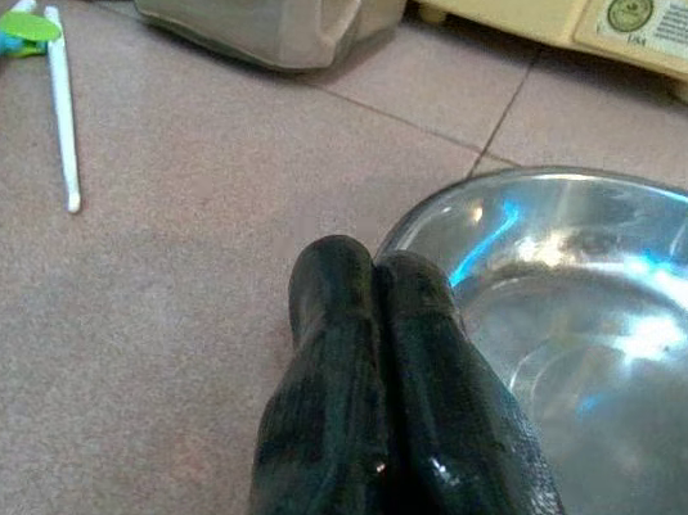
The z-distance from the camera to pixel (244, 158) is 0.19m.
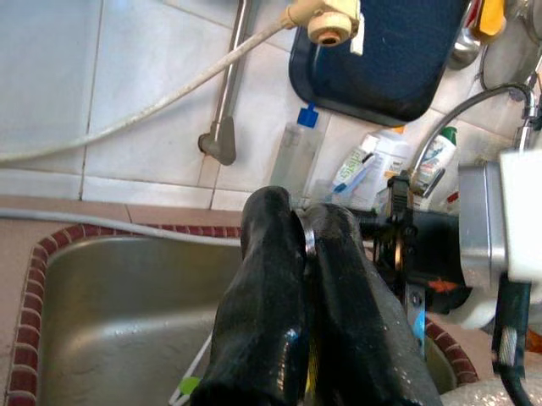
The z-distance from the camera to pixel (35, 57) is 0.38m.
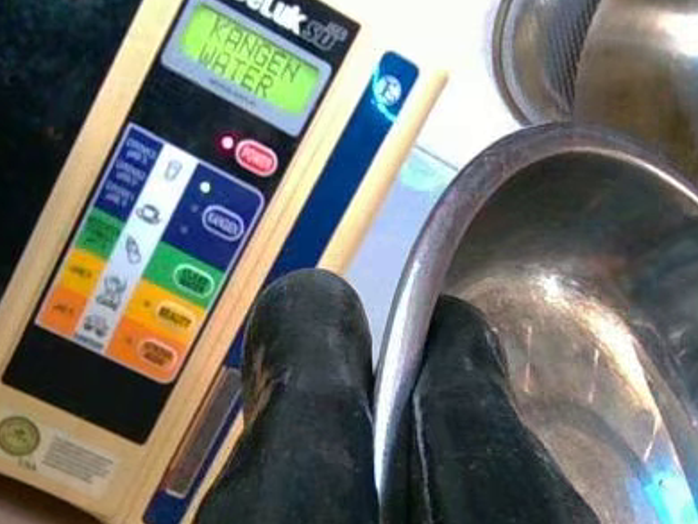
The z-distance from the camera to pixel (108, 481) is 0.33m.
